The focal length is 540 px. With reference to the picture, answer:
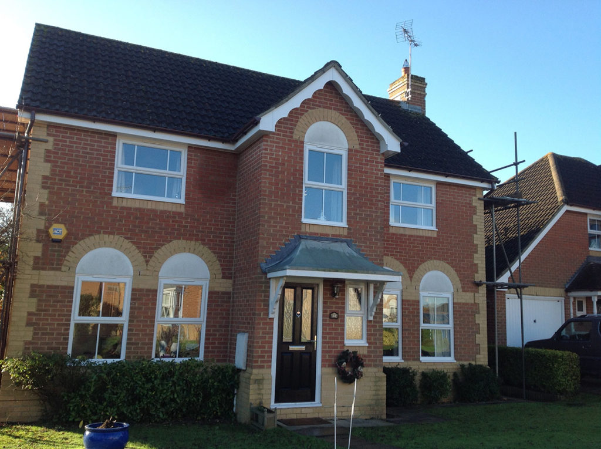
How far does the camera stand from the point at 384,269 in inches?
428

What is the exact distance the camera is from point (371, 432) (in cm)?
967

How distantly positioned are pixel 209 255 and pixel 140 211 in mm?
1744

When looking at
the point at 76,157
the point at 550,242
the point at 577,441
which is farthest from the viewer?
the point at 550,242

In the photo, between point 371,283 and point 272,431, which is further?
point 371,283

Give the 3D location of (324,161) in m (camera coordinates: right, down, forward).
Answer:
(0.53, -1.38, 11.75)

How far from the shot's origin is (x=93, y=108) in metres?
11.2

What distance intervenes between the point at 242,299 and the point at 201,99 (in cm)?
521

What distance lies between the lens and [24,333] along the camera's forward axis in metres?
10.0

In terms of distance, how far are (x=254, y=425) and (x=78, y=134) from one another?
22.4ft

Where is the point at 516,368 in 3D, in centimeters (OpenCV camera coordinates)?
(596, 398, 1475)

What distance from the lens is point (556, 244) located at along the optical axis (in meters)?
18.1

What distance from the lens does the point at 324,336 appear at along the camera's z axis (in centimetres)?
1094

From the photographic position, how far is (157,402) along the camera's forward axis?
9867mm

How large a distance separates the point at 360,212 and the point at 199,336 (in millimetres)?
4403

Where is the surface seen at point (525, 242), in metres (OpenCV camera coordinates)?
(7.46, 0.58, 17.73)

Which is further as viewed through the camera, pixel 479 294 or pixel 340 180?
pixel 479 294

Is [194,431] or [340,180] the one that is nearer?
[194,431]

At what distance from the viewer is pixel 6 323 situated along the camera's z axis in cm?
1009

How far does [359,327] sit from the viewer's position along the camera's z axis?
11.4m

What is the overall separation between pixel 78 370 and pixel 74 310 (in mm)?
1314

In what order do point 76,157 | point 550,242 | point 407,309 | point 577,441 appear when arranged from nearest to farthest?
point 577,441 < point 76,157 < point 407,309 < point 550,242

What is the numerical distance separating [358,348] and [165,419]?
13.3ft
